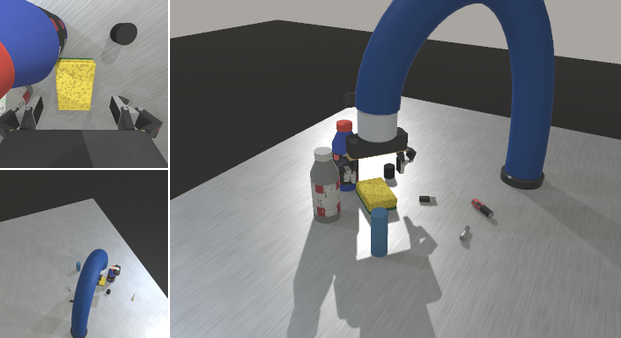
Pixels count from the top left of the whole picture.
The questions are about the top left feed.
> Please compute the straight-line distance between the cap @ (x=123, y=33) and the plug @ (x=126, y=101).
119 mm
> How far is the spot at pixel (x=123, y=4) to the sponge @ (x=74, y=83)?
116 mm
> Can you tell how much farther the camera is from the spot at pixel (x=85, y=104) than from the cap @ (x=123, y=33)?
49 mm
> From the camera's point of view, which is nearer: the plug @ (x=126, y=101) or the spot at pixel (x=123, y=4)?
The spot at pixel (x=123, y=4)
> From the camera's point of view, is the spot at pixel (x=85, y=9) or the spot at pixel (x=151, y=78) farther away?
The spot at pixel (x=151, y=78)
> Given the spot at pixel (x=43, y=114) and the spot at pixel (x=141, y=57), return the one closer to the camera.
The spot at pixel (x=141, y=57)
